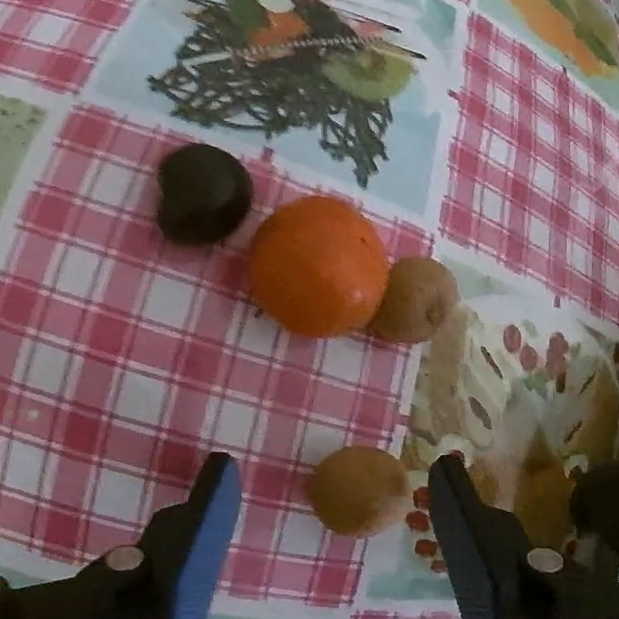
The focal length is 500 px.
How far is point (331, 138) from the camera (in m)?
0.145
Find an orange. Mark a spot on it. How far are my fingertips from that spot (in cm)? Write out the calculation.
Where the fingertips would meet: pixel (328, 463), depth ≈ 13.1 cm
Orange: pixel (318, 260), depth ≈ 10.9 cm
Forward = object depth − fingertip depth = 10.9 − 13.1 = -2.2 cm
Right of the fingertips ≈ -0.2 cm
Down from the fingertips ≈ -5.1 cm
Distance = √(forward² + right² + down²) = √((-2.2)² + (-0.2)² + (-5.1)²) = 5.6 cm
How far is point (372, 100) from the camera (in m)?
0.153
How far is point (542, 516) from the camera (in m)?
0.165
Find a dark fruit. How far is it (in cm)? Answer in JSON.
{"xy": [207, 187], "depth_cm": 11.2}
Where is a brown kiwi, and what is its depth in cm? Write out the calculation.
Pixel: (421, 296)
Opposite edges: (402, 343), (434, 260)
Span in pixels = √((434 − 402)² + (343 − 260)²) = 89 px
Actual span ≈ 2.4 cm
Distance from the camera = focal length × actual span ÷ span in pixels = 500 × 2.4 ÷ 89 = 13.5 cm
